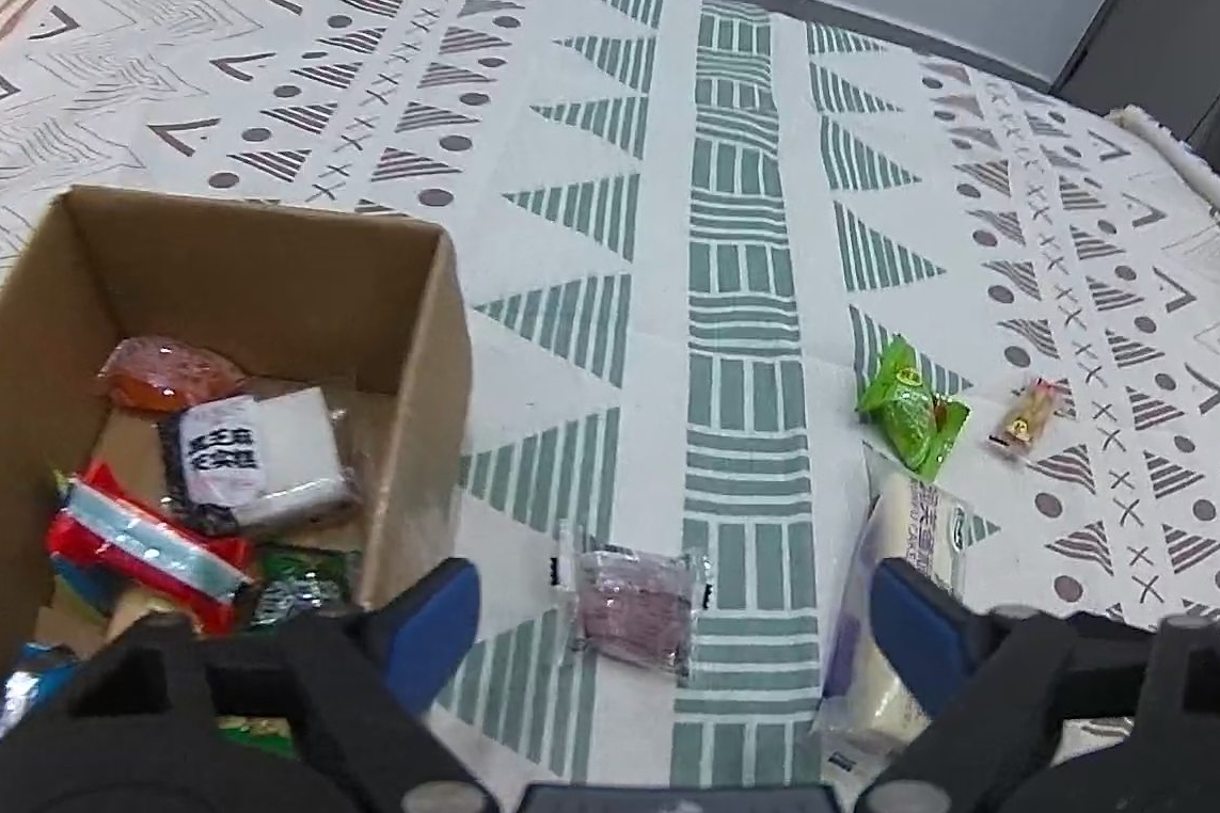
Rotate this picture by 180°. Which side is the small purple packet seen at (635, 610) on relative to the small brown candy seen at (1025, 417), left or right? -> Right.
Reading the image from its left edge, does the green packet seen at (913, 411) come later than the small purple packet seen at (635, 610)? -> Yes.
To tow the small brown candy seen at (1025, 417) toward the nearer side edge of the picture, do you pull it left? -> No.
